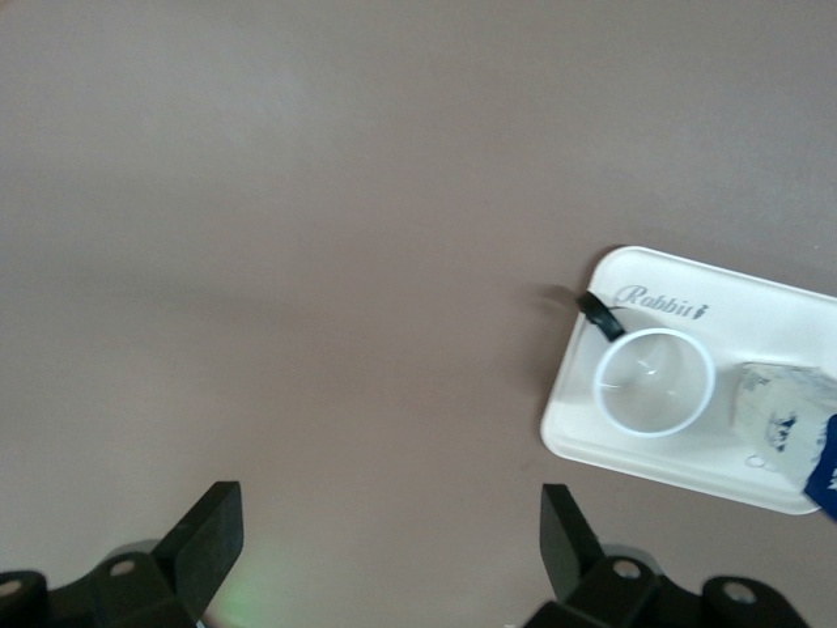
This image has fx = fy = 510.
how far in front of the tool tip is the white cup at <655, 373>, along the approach about 12.8 in
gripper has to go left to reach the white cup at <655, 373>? no
